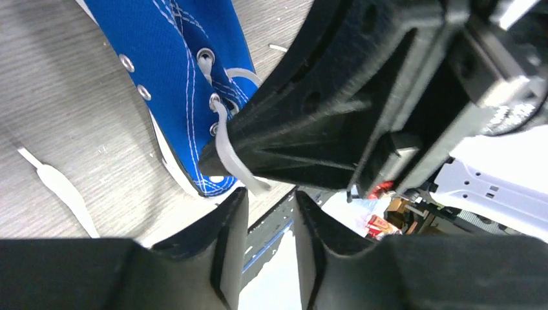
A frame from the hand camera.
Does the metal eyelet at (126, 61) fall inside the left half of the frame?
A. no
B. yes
B
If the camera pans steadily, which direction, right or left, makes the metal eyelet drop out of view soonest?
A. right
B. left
A
